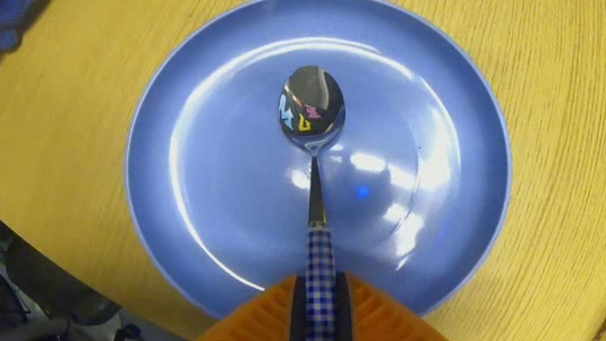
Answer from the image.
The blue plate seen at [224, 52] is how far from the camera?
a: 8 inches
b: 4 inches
a
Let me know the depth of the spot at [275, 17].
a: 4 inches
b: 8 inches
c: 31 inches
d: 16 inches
b
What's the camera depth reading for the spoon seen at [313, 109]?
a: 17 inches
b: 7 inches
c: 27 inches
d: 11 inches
b
